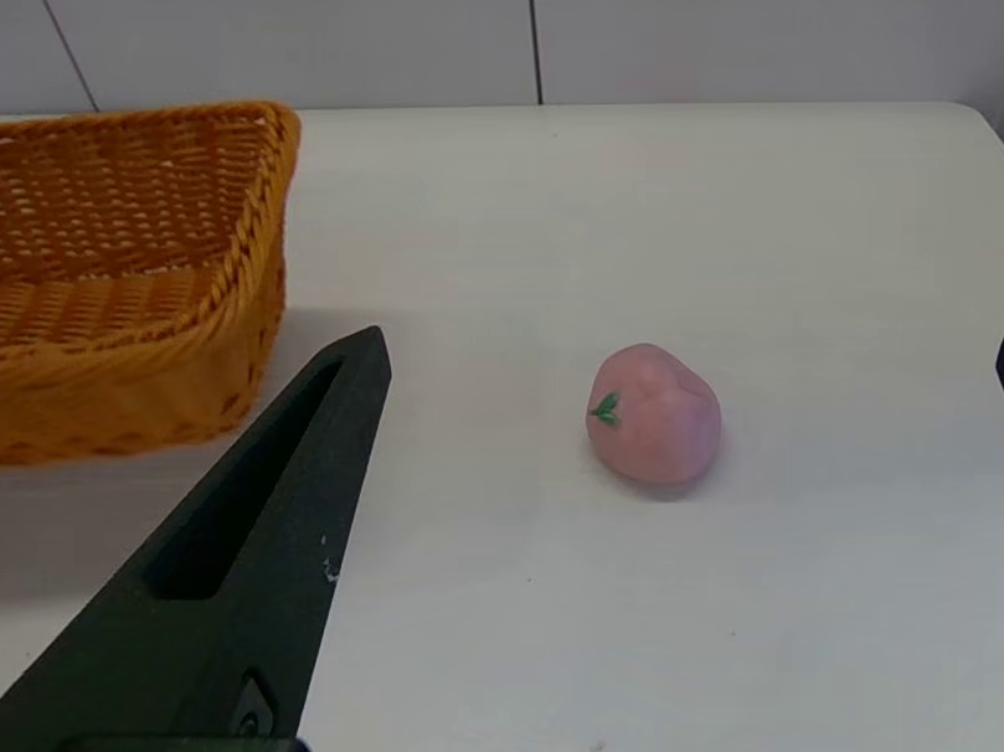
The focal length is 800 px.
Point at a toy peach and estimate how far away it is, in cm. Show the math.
Location: (653, 416)
Endpoints: (591, 391), (719, 446)
Size in the image = √((719 − 591)² + (446 − 391)²) = 139 px
Actual size ≈ 5.6 cm
Depth = focal length × actual size ÷ size in the image = 800 × 5.6 ÷ 139 = 32.2 cm
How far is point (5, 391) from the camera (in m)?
0.261
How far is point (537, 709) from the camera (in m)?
0.264
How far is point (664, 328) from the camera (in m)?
0.424
